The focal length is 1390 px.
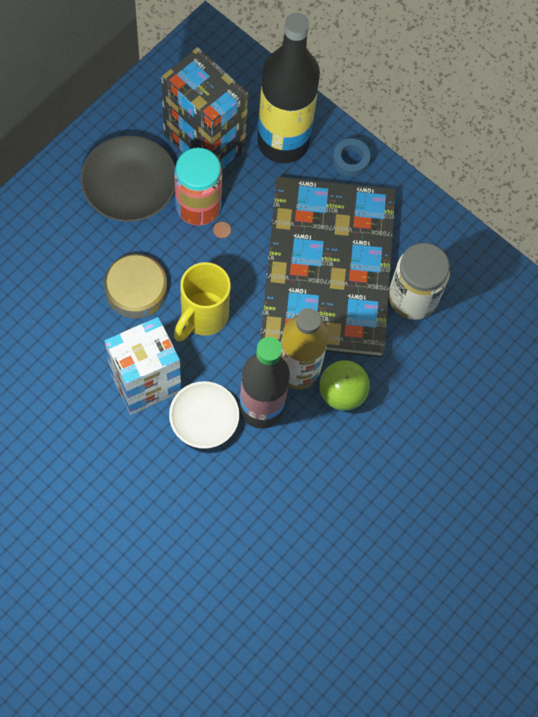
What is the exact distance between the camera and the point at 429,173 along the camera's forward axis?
2.995 m

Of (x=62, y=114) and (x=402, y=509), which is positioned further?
(x=62, y=114)

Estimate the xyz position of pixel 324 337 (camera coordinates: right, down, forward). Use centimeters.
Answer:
(7.1, -2.6, 176.6)

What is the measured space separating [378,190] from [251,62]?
0.281m

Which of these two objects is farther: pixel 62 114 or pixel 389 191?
pixel 62 114

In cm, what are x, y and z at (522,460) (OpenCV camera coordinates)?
(34.0, 13.7, 187.1)

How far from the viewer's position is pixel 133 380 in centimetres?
174.5

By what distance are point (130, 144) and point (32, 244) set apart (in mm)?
201

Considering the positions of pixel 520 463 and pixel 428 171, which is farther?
pixel 428 171

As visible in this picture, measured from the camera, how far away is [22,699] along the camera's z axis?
1735mm

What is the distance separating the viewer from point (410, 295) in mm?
1853

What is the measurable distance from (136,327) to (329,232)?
1.118ft

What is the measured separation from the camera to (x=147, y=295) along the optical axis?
188.8cm

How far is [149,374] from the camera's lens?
1752 mm

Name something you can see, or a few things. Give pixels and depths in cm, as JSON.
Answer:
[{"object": "box", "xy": [143, 365], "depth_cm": 175.1}, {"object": "bottle", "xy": [264, 385], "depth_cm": 172.2}]

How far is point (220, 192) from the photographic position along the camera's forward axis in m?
1.909

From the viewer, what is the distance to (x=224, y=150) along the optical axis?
1.944 meters

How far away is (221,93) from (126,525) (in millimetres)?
585
